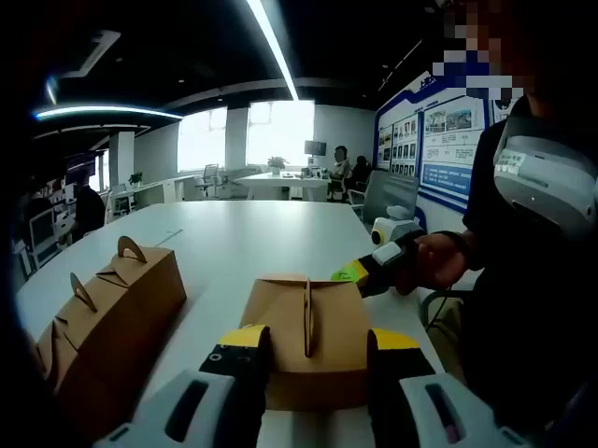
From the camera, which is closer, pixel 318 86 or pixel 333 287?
pixel 333 287

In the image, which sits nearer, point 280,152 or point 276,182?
point 276,182

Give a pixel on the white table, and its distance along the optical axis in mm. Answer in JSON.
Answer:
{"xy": [271, 229], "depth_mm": 546}

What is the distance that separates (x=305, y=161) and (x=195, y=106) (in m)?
3.166

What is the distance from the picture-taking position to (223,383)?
54mm

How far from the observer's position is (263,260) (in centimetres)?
37.7

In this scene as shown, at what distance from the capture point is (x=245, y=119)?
11.935ft

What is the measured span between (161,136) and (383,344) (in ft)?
19.318

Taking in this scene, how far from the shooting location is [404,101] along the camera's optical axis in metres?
2.019

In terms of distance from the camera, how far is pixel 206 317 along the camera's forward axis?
21.9 cm

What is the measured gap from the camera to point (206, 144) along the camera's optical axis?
3793mm

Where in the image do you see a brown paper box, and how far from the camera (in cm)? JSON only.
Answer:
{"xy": [304, 341], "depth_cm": 10.7}

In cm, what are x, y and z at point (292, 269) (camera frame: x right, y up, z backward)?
(-3.8, -5.2, -35.4)

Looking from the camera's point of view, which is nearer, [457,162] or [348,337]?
[348,337]

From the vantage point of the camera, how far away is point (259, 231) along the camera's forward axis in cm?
52.9

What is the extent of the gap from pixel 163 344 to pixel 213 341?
70mm

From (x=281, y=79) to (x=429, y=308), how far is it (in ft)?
13.689

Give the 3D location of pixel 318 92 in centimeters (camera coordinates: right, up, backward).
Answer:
(8.9, 315.0, -333.9)

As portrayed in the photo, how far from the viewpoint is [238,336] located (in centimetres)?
9.4
